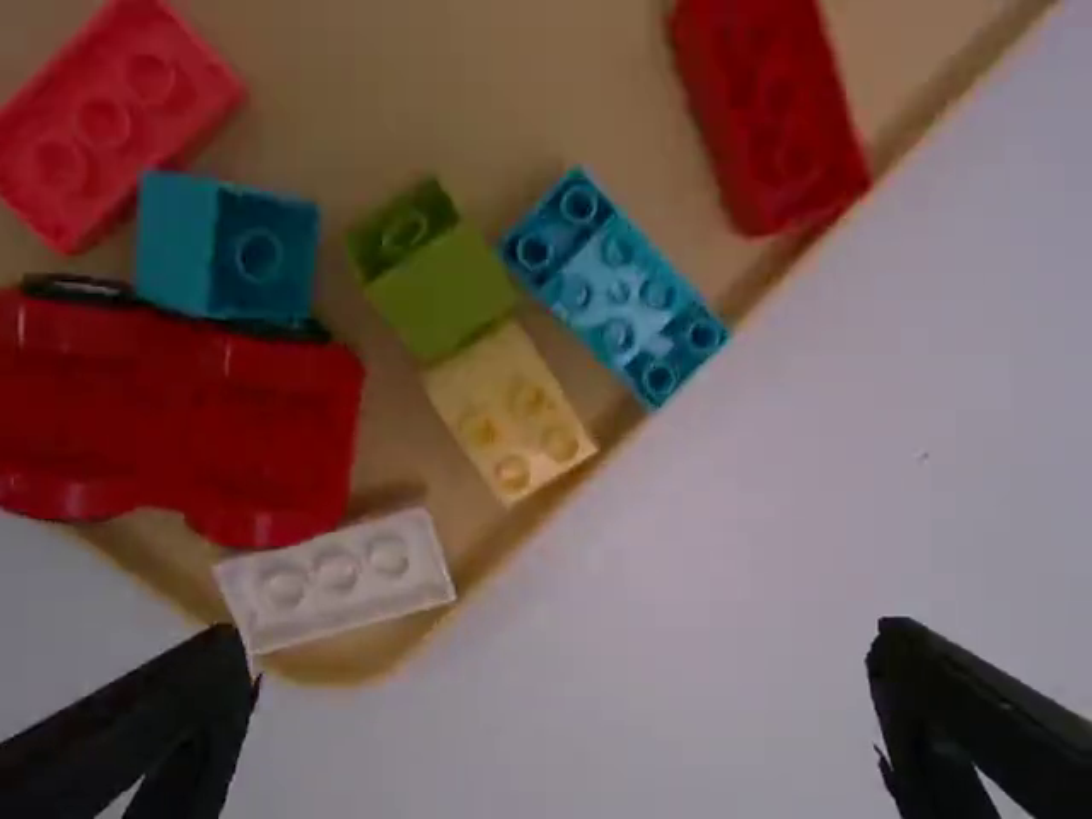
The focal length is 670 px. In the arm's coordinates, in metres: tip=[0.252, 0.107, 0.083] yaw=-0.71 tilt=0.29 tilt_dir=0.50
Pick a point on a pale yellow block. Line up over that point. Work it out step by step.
Pale yellow block: at (509, 412)
Where the gripper would land: (526, 475)
Gap right in the image ≈ -0.005 m
Gap up in the image ≈ 0.018 m
Image right, in the arm's axes = (cos(yaw), sin(yaw)) = (cos(-0.71), sin(-0.71)) = (0.758, -0.652)
Image up, in the arm's axes = (-sin(yaw), cos(yaw)) = (0.652, 0.758)
Move = gap right * image right + gap up * image up = -0.005 * (0.758, -0.652) + 0.018 * (0.652, 0.758) = (0.008, 0.017) m
New position = tip + move = (0.252, 0.107) + (0.008, 0.017) = (0.260, 0.124) m
Length of the move = sqrt(0.008^2 + 0.017^2) = 0.019 m
Already lined up (within 0.02 m)? 0.019 < 0.02, so yes
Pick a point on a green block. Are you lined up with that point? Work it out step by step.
Green block: at (435, 282)
Where the gripper would land: (526, 475)
Gap right in the image ≈ -0.022 m
Gap up in the image ≈ 0.053 m
Image right, in the arm's axes = (cos(yaw), sin(yaw)) = (cos(-0.71), sin(-0.71)) = (0.758, -0.652)
Image up, in the arm's axes = (-sin(yaw), cos(yaw)) = (0.652, 0.758)
Move = gap right * image right + gap up * image up = -0.022 * (0.758, -0.652) + 0.053 * (0.652, 0.758) = (0.018, 0.055) m
New position = tip + move = (0.252, 0.107) + (0.018, 0.055) = (0.270, 0.162) m
Length of the move = sqrt(0.018^2 + 0.055^2) = 0.058 m
Lined up (within 0.02 m)? 0.058 >= 0.02, so no
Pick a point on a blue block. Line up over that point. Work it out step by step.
Blue block: at (615, 289)
Where the gripper would land: (526, 475)
Gap right in the image ≈ 0.024 m
Gap up in the image ≈ 0.051 m
Image right, in the arm's axes = (cos(yaw), sin(yaw)) = (cos(-0.71), sin(-0.71)) = (0.758, -0.652)
Image up, in the arm's axes = (-sin(yaw), cos(yaw)) = (0.652, 0.758)
Move = gap right * image right + gap up * image up = 0.024 * (0.758, -0.652) + 0.051 * (0.652, 0.758) = (0.051, 0.023) m
New position = tip + move = (0.252, 0.107) + (0.051, 0.023) = (0.303, 0.130) m
Length of the move = sqrt(0.051^2 + 0.023^2) = 0.056 m
Already lined up (within 0.02 m)? 0.056 >= 0.02, so no
